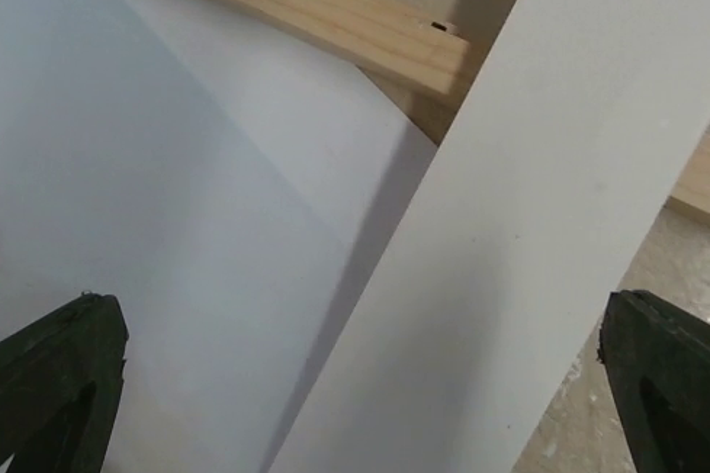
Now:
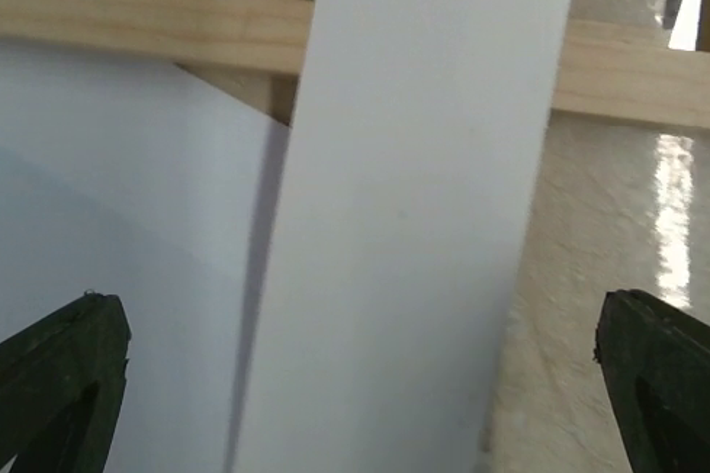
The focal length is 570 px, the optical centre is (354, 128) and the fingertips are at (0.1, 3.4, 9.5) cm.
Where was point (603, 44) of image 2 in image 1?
out of view
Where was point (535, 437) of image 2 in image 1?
[560, 470]
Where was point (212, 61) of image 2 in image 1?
[398, 73]
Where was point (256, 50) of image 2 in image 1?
[435, 74]
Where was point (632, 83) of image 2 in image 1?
out of view
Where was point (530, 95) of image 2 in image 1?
[661, 170]
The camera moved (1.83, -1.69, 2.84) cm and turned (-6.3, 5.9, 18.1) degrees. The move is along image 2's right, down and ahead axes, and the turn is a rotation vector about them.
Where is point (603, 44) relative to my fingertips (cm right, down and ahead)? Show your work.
Same point in image 1: out of view, so can't triangulate
Depth ~ 11.2 cm
Right of the camera = (x - centre x) * depth / focal length = (603 - 354) * 11.2 / 570 = 4.9 cm
Down from the camera = (y - centre y) * depth / focal length = (44 - 128) * 11.2 / 570 = -1.7 cm
Offset = (right, down, depth) - fingertips = (4.9, -1.7, 11.2) - (0.1, 3.4, 9.5) = (4.8, -5.1, 1.7) cm
Would closing now pinch that exact spot? no
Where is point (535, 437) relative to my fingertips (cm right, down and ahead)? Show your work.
Same point in image 1: (560, 470)
Lens distortion: small
Without the rotation = (560, 470) rotated by (6.3, -5.9, -18.1) degrees = (566, 316)
Shift in y = 316 - 437 = -121 px
Pixels from centre = 316 - 128 = 188 px
Depth = (focal length * move down - pixels from centre * move ahead) / shift = (570 * (-1.69) - 188 * 2.84) / (-121) = (-963.3 - 533.92) / (-121) = -1497.22 / (-121) = 12.4 cm
Right of the camera = (x - centre x) * depth / focal length = (535 - 354) * 12.4 / 570 = 3.9 cm
Down from the camera = (y - centre y) * depth / focal length = (437 - 128) * 12.4 / 570 = 6.7 cm
Offset = (right, down, depth) - fingertips = (3.9, 6.7, 12.4) - (0.1, 3.4, 9.5) = (3.8, 3.3, 2.9) cm
Would closing now pinch that exact spot? no
